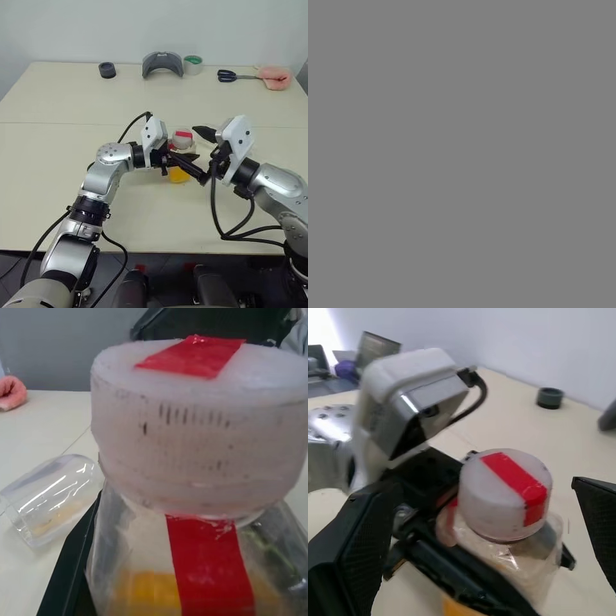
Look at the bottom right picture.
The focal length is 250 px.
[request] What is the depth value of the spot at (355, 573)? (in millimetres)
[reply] 63 millimetres
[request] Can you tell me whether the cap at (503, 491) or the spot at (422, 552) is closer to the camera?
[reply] the cap at (503, 491)
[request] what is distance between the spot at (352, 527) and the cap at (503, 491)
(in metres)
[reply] 0.056 metres
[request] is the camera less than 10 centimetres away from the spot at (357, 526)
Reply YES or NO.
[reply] YES
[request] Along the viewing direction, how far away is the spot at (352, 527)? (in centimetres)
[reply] 6.4 centimetres
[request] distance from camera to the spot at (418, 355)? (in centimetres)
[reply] 11.4 centimetres
